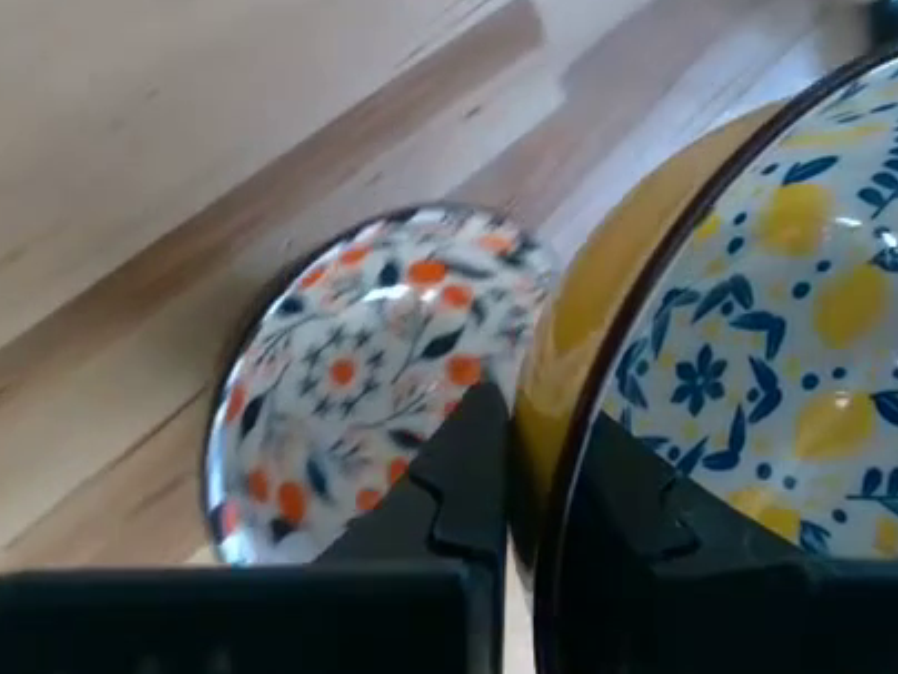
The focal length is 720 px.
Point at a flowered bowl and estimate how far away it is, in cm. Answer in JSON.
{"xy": [403, 316], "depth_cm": 23.7}
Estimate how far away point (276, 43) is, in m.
0.203
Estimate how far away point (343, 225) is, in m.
0.231
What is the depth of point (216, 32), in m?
0.193
